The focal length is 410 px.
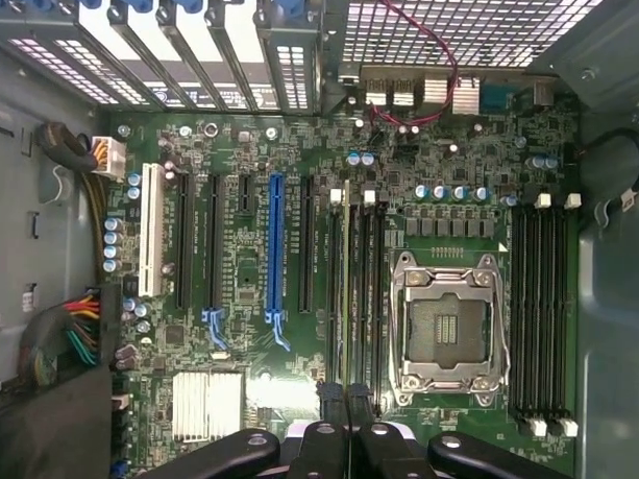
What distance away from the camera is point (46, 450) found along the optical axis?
192 millimetres

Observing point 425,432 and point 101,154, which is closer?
point 101,154

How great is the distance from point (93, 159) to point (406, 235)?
0.198 metres

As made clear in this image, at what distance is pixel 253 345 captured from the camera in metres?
0.274

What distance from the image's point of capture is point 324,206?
277 mm

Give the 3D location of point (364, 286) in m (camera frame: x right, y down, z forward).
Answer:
(0.030, 0.031, 0.275)

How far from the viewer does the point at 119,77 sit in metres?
0.228

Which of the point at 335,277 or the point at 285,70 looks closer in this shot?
the point at 285,70

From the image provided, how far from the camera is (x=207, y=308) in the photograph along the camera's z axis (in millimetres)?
269

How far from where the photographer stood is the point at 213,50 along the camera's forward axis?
7.69 inches

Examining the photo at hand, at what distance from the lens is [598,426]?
256mm

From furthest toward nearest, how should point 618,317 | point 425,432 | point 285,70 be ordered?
1. point 425,432
2. point 618,317
3. point 285,70

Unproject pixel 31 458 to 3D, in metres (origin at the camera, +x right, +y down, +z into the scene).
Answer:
(-0.129, 0.098, 0.182)

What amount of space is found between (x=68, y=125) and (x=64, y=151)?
37 mm

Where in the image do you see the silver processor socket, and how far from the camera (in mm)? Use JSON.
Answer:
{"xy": [446, 327], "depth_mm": 273}

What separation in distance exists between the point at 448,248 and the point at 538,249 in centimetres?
6.1

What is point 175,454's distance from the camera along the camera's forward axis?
0.274 m

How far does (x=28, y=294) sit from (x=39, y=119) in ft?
0.308
